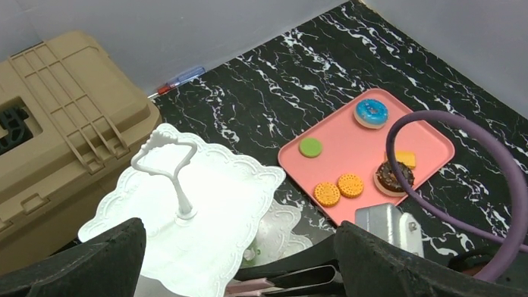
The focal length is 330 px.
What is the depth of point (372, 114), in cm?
66.0
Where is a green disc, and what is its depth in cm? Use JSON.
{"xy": [312, 148], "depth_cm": 64.4}
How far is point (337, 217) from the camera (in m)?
0.580
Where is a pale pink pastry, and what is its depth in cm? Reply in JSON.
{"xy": [256, 286], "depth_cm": 29.2}
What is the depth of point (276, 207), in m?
0.439
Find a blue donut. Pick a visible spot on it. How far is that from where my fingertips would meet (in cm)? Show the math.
Where the fingertips would meet: pixel (239, 224), depth ~ 14.9 cm
Blue donut: pixel (371, 113), depth ~ 66.1 cm
Forward = object depth - fingertip depth = 66.1 - 14.9 = 51.2 cm
Right of the fingertips ~ 25.9 cm
Down from the fingertips ~ -16.3 cm
Straight-line distance = sqrt(forward**2 + right**2 + down**2) = sqrt(51.2**2 + 25.9**2 + (-16.3)**2) = 59.6 cm
